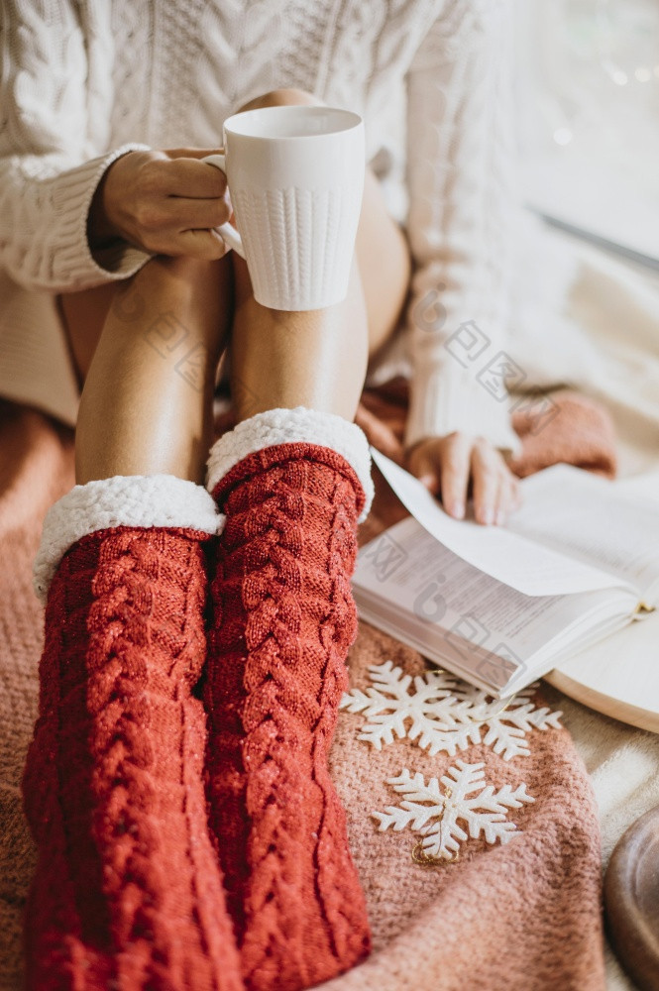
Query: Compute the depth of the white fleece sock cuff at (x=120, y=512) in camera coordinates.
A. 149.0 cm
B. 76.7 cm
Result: B
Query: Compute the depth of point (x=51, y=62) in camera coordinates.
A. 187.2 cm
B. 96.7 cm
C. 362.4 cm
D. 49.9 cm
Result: B
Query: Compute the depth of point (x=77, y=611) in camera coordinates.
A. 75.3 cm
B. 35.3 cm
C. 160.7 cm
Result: A
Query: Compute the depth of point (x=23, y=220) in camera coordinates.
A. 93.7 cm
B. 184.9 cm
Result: A
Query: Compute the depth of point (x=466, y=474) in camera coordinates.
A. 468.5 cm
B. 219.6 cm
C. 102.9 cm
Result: C
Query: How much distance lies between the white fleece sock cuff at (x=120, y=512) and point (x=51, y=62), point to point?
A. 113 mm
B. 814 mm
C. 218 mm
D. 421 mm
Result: D
